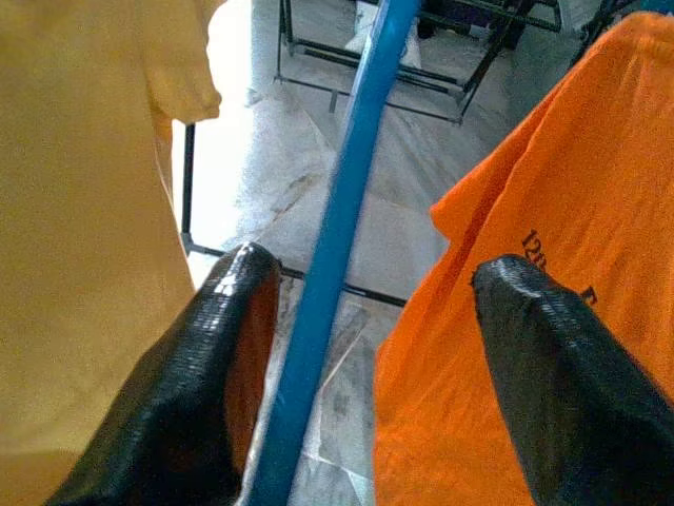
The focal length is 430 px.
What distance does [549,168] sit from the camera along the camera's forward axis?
34.3 centimetres

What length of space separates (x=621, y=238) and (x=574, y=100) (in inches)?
4.19

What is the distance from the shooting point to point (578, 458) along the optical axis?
0.201 ft

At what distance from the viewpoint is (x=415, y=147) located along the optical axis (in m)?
1.184

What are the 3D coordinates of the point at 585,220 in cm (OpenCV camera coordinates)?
(18.9, -2.2, 32.5)

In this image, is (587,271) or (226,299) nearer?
(226,299)

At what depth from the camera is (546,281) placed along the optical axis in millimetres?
80

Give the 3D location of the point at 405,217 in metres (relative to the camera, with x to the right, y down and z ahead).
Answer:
(0.168, -0.079, 1.047)

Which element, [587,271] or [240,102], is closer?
[587,271]

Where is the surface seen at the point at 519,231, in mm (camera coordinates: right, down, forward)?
(154, -16, 360)

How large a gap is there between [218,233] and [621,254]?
80.5 centimetres

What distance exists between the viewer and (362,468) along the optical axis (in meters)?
0.745

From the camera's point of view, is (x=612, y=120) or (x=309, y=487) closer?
(x=612, y=120)

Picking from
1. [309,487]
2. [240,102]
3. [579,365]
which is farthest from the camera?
[240,102]

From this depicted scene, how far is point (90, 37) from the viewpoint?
0.224m

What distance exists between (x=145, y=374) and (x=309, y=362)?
3.7 cm

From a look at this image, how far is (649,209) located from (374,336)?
637 mm

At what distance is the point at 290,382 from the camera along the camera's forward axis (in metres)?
0.088

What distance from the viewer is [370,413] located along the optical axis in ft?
2.609

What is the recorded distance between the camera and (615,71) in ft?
0.977

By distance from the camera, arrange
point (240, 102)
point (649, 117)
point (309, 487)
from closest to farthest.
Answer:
point (649, 117), point (309, 487), point (240, 102)

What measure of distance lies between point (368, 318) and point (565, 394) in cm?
84.0

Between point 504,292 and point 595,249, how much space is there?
0.933ft
